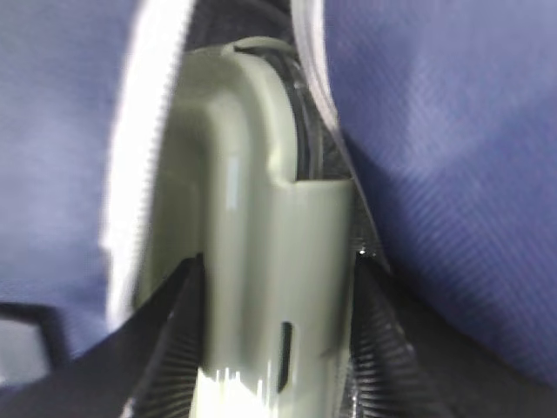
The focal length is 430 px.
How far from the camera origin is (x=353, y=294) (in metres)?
0.11

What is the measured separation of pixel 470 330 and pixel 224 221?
56 mm

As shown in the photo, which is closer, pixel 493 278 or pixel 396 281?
pixel 493 278

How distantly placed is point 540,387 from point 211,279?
69mm

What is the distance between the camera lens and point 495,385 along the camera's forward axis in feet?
0.20

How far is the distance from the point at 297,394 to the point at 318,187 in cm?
4.8

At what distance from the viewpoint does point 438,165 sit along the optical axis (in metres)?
0.08

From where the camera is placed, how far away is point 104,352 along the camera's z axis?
2.89 inches

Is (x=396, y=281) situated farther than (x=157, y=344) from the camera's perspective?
Yes

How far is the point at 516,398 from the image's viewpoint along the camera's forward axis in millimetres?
59

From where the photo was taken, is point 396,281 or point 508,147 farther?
point 396,281

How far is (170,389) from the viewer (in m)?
0.08

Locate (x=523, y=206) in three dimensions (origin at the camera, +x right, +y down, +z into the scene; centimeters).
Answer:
(4.2, 0.2, 7.4)

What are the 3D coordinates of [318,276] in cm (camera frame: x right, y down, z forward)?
(0.8, 1.8, 9.4)

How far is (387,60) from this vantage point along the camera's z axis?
8.4cm

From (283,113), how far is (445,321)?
0.175 ft

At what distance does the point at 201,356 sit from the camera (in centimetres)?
10.7

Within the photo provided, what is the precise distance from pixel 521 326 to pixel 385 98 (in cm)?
4.7

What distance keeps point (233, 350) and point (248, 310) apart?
0.01 metres

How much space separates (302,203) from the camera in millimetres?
91

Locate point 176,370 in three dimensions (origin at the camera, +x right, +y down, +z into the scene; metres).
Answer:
(-0.020, 0.034, 0.083)
